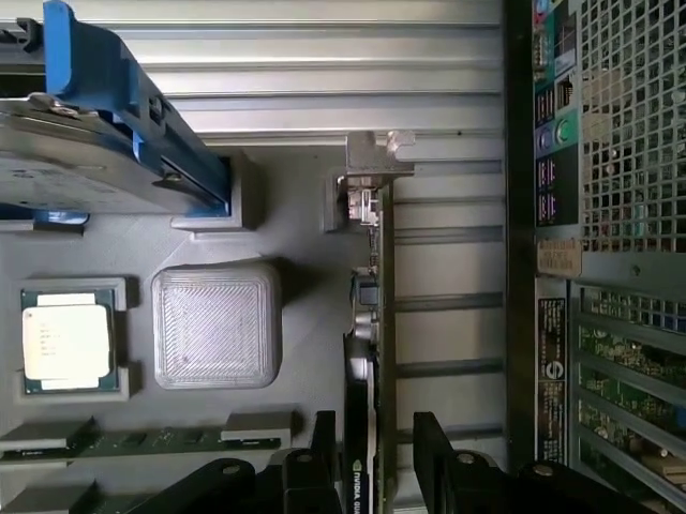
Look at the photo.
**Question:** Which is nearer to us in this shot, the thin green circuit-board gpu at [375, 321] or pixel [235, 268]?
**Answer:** Pixel [235, 268] is the nearer one.

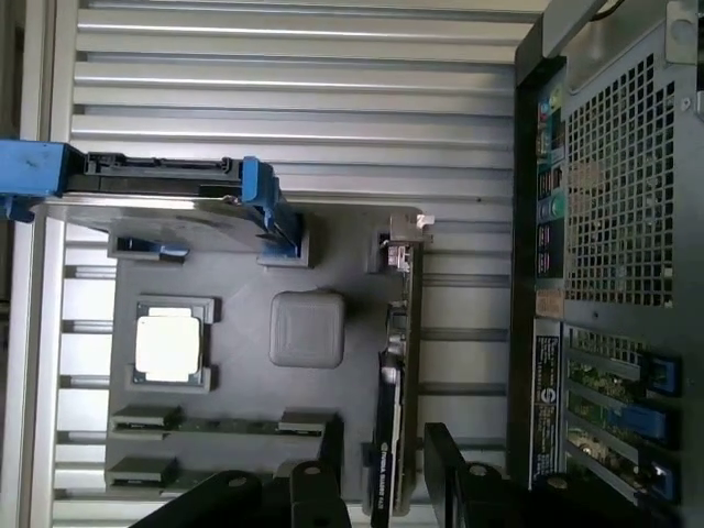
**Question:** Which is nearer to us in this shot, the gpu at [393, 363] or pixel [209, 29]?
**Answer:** The gpu at [393, 363] is the nearer one.

